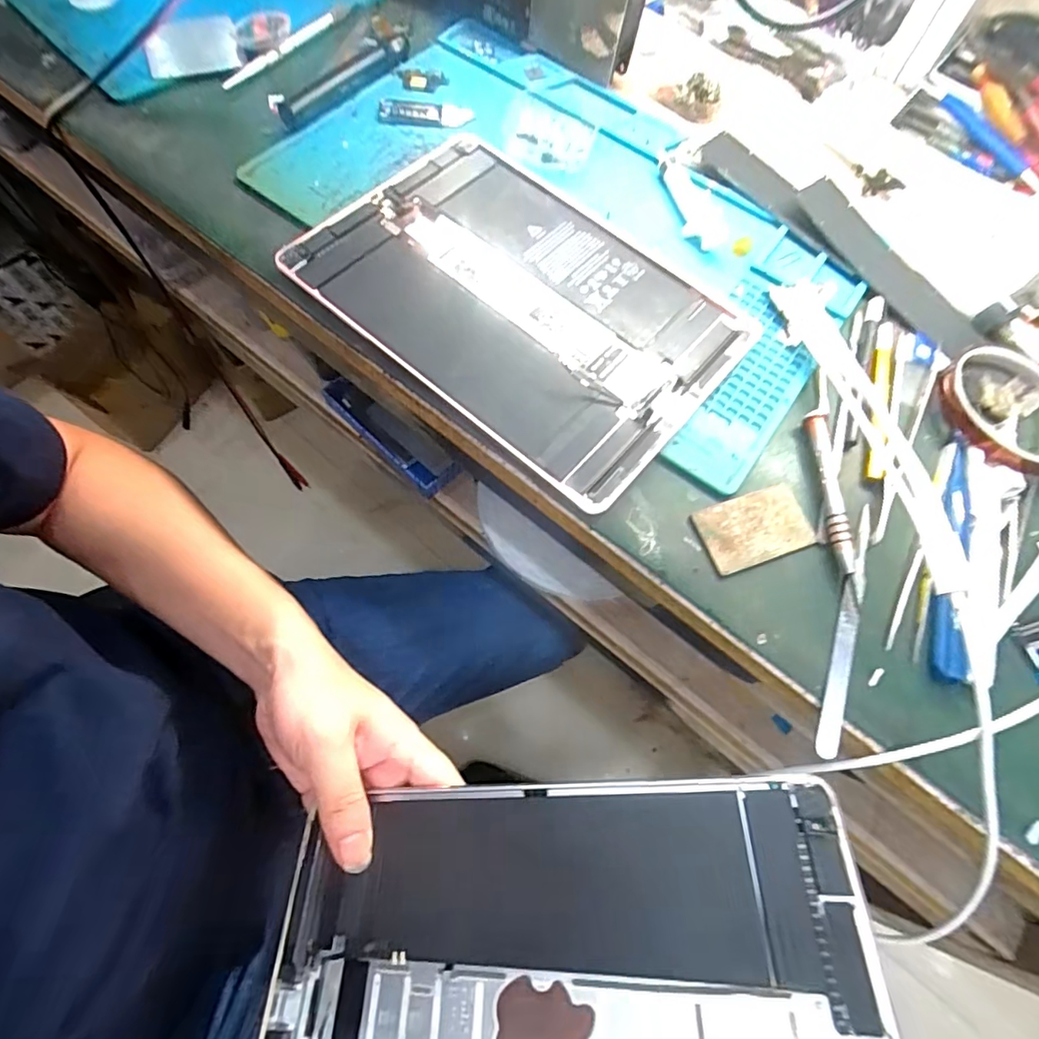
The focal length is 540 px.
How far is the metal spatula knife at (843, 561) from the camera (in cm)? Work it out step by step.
Edge pixels: (819, 411), (834, 759)
Physical span parallel to the image plane ≈ 17.8 cm
Span in pixels = sqrt((834 - 819)^2 + (759 - 411)^2) = 348 px
Depth = focal length * physical span / span in pixels = 540 * 17.8 / 348 = 27.6 cm
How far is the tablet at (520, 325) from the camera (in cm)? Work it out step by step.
Edge pixels: (373, 188), (679, 429)
Physical span parallel to the image plane ≈ 23.5 cm
Span in pixels = sqrt((679 - 373)^2 + (429 - 188)^2) = 390 px
Depth = focal length * physical span / span in pixels = 540 * 23.5 / 390 = 32.5 cm
